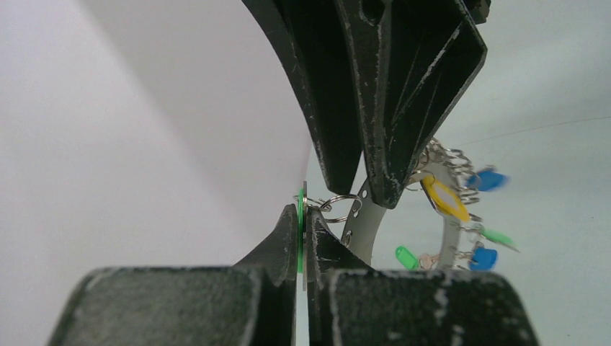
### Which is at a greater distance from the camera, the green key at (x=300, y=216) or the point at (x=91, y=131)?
The point at (x=91, y=131).

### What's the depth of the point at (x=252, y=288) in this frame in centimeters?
3.5 cm.

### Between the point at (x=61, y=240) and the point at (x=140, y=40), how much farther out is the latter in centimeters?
8.8 cm.

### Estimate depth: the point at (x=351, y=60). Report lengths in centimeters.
11.3 cm.

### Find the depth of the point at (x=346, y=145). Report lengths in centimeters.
15.1 cm.

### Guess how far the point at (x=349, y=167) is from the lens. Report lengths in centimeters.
15.4 cm.

